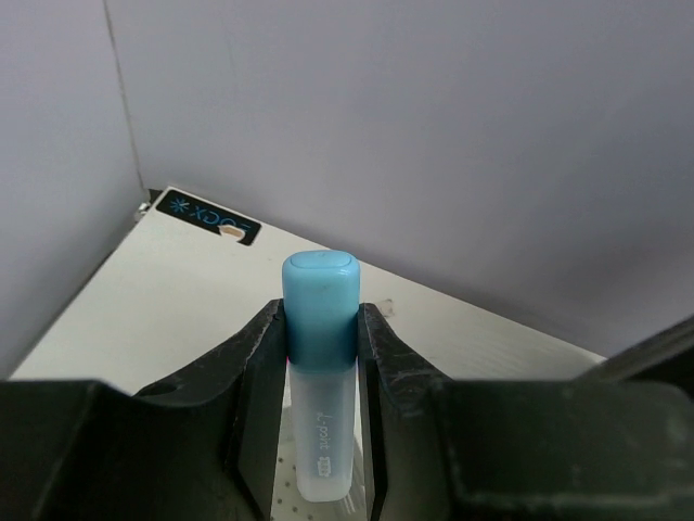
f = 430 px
Q: What's the distance to the blue-capped translucent highlighter at <321, 357> from the camera position?
A: 136 millimetres.
Q: Next: depth of the point at <162, 181> minus depth of the point at <530, 238>.
A: 74 millimetres.
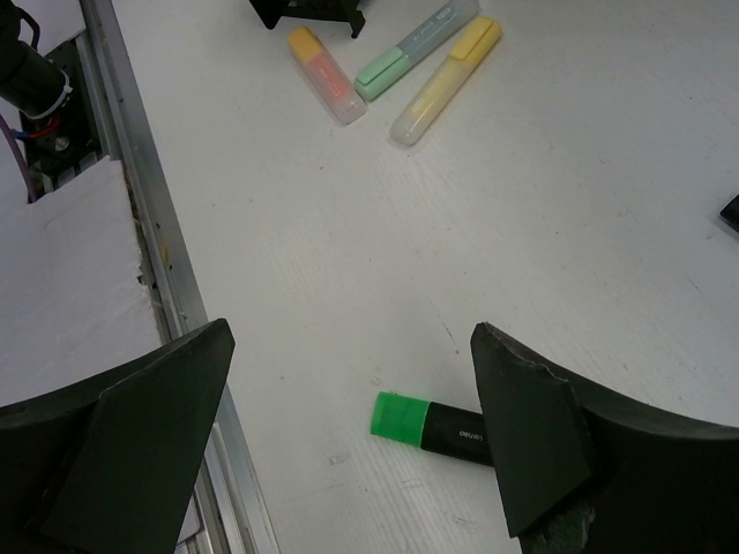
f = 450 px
Q: What's the distance to the metal rail at <150, 230> from the camera position?
A: 411 millimetres.
Q: Next: depth of the green cap at <398, 418> minus depth of the point at <577, 396>.
A: 176 millimetres.
